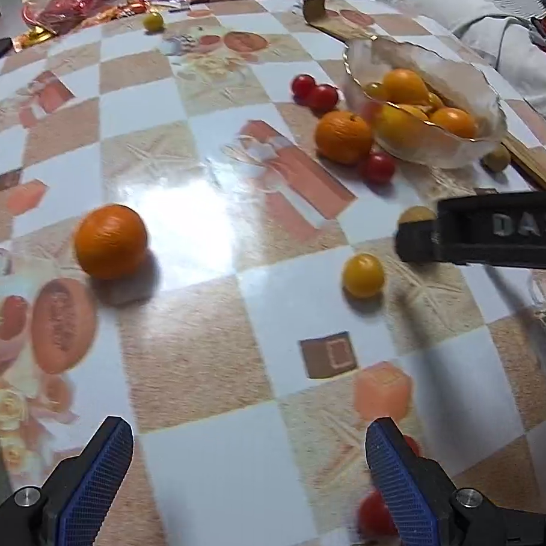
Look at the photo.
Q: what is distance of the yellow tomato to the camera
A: The distance between the lens and the yellow tomato is 0.169 m.
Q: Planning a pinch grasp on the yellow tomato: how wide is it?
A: The physical width of the yellow tomato comes out to 0.021 m.
